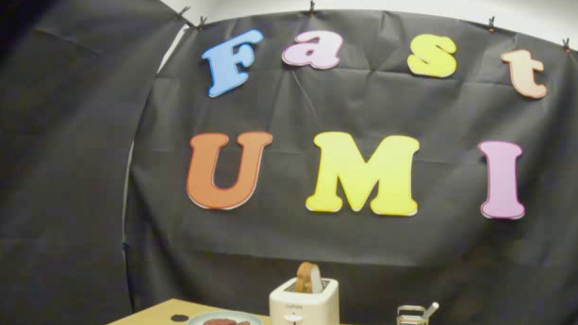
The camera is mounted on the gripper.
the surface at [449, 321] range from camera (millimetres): 711
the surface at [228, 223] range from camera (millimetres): 985
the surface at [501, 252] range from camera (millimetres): 744
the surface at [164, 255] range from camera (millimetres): 1036
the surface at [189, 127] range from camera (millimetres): 1186
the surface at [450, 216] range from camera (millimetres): 813
